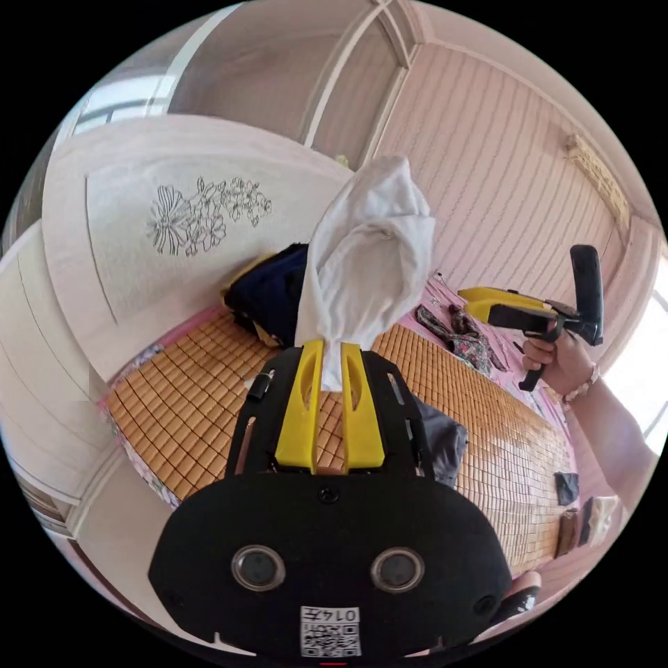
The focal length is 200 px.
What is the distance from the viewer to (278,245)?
2.087 ft

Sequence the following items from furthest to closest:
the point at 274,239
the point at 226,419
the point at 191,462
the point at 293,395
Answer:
1. the point at 274,239
2. the point at 226,419
3. the point at 191,462
4. the point at 293,395

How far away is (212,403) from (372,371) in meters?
0.36

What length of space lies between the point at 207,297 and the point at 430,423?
0.69m

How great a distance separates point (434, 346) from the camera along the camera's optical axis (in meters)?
0.72

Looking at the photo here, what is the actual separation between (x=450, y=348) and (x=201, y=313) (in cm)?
90.8

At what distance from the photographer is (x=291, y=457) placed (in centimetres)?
6.0

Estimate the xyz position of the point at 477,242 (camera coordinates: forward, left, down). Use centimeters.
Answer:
(121.5, -112.0, -78.6)

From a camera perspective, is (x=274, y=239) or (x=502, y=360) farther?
(x=502, y=360)

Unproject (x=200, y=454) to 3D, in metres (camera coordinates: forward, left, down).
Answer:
(0.255, 0.238, 0.196)

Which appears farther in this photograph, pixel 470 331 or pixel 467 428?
pixel 470 331

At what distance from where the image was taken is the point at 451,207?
1150 millimetres

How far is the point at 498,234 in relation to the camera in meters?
1.10

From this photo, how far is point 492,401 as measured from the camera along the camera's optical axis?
617 mm

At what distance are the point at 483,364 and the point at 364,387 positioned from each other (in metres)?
0.93

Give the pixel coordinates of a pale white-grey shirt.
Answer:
(369, 257)

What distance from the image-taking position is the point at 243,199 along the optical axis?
0.40 m

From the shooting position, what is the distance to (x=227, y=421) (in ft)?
1.03
